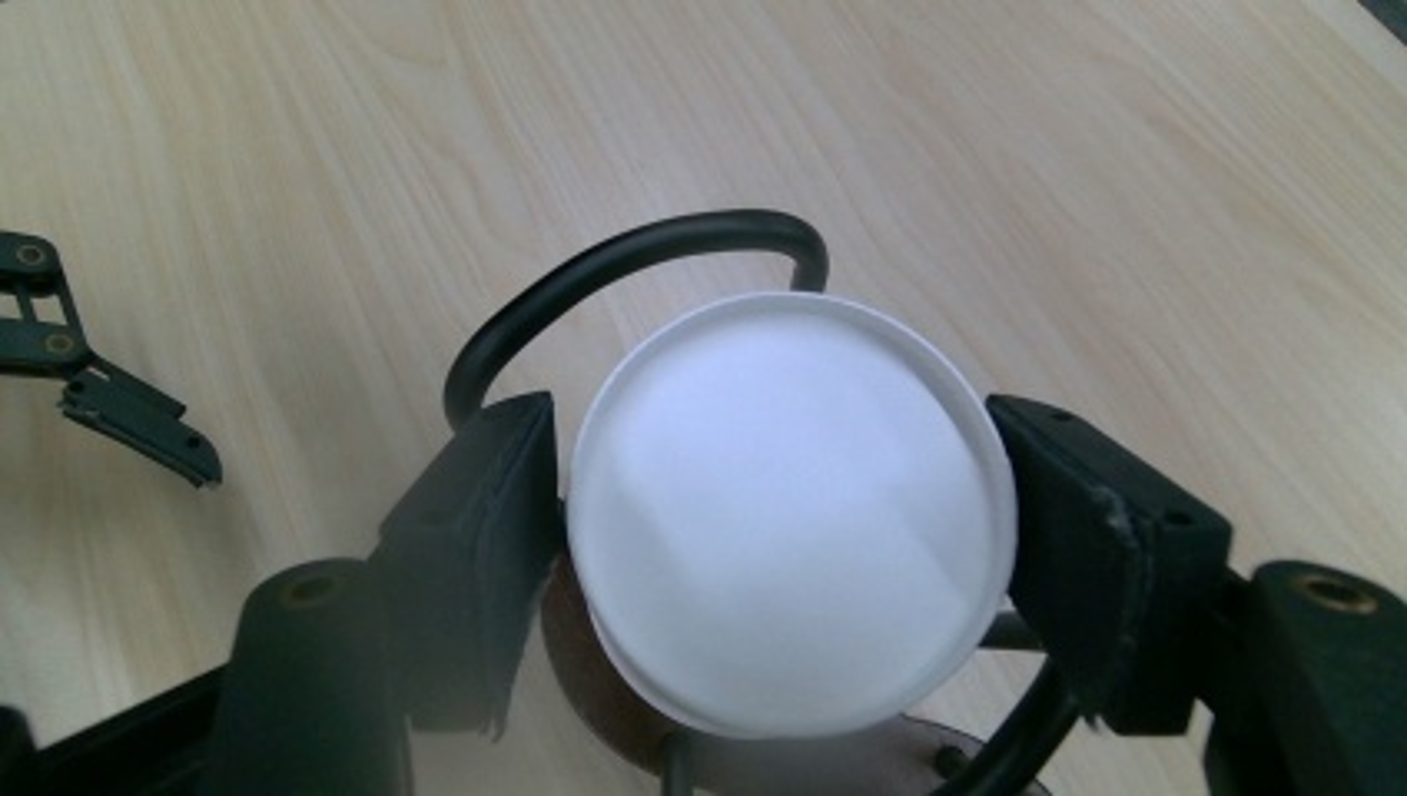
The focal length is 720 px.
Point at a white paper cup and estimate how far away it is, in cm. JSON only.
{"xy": [794, 495], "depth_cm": 8.3}
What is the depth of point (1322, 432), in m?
0.24
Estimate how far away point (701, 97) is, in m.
0.28
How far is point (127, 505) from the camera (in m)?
0.23
